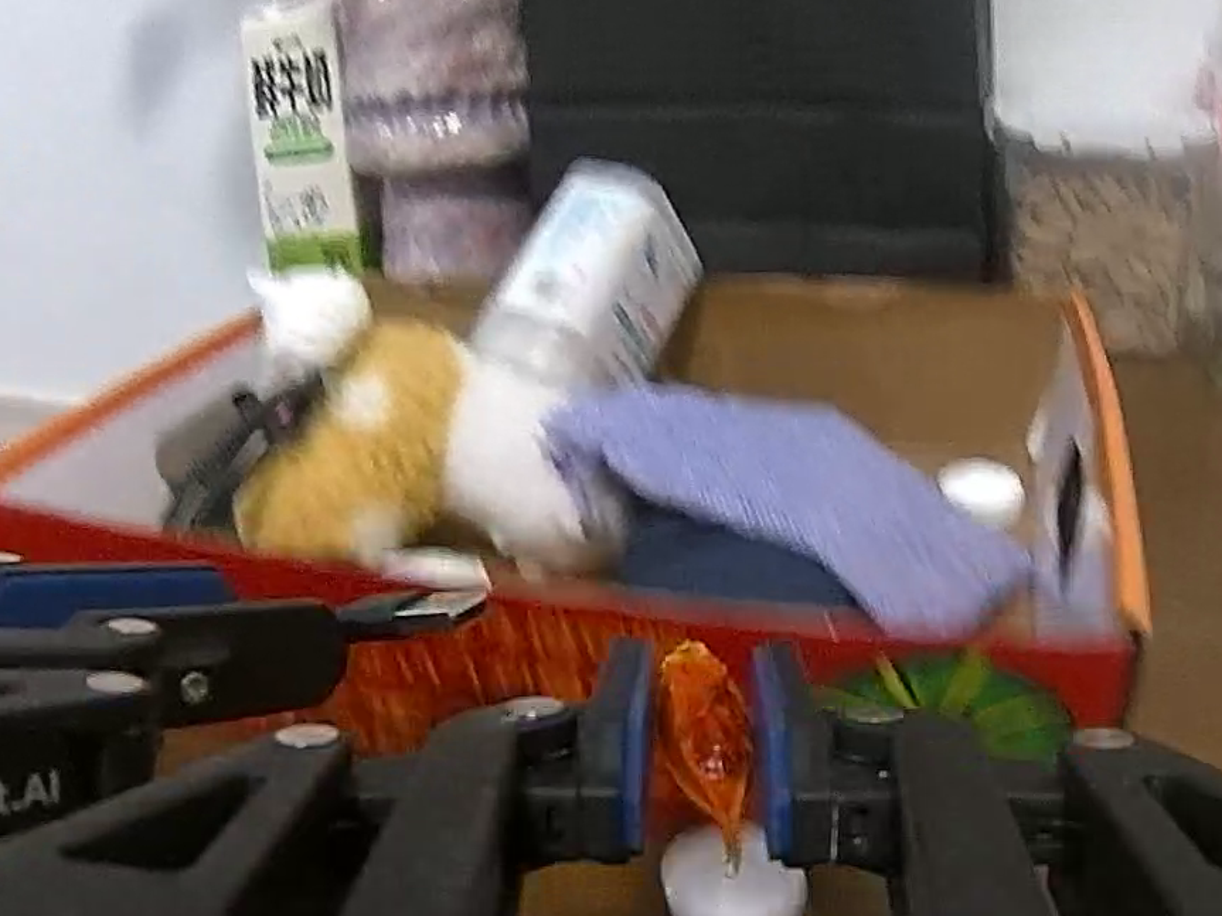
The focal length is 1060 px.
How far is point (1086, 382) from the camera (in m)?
0.316
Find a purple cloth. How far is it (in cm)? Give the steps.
Location: (797, 476)
Opposite edges: (607, 393), (1005, 594)
Apparent span = √((1005 − 607)² + (594 − 393)²) = 446 px
Physical span ≈ 14.1 cm
Distance = focal length × physical span / apparent span = 1060 × 14.1 / 446 = 33.5 cm
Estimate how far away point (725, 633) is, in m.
0.201
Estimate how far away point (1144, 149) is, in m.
0.475
